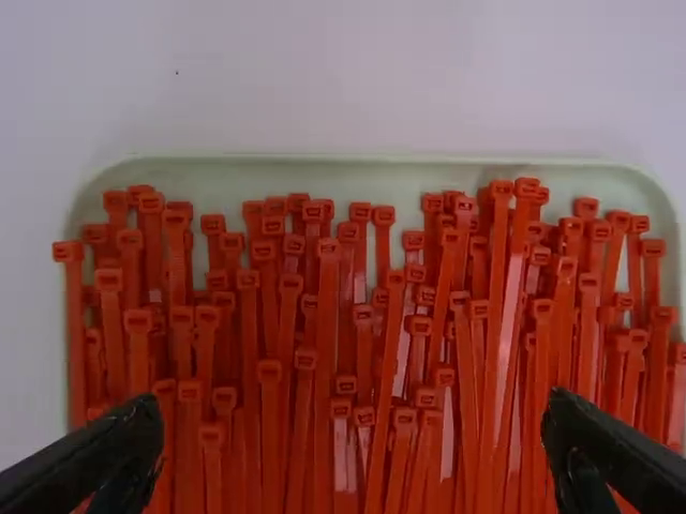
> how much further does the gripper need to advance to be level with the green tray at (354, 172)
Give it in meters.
0.110 m
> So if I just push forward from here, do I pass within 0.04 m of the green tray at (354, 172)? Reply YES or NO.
YES
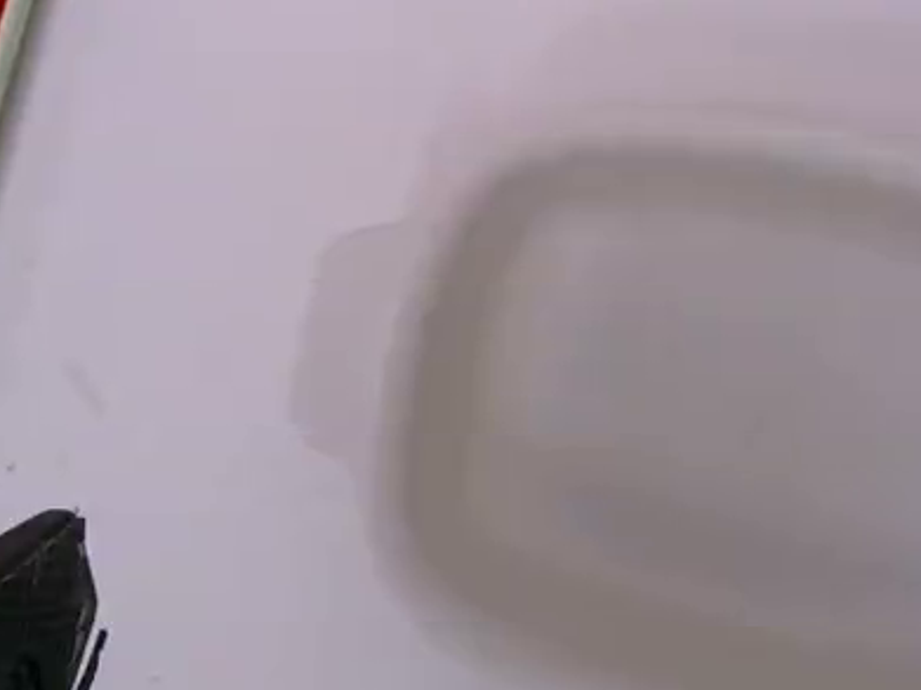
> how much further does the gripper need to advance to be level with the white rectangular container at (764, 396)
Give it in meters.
0.141 m
